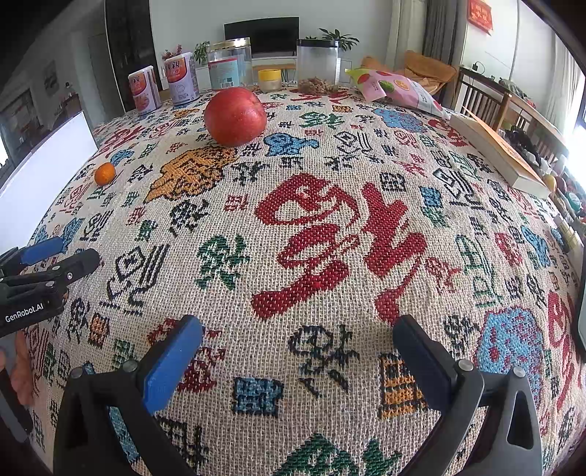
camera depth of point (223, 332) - 0.108 meters
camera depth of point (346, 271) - 0.130 meters
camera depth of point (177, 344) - 0.079 meters
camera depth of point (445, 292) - 0.119 meters
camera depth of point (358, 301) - 0.118 meters
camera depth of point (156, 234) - 0.148 meters
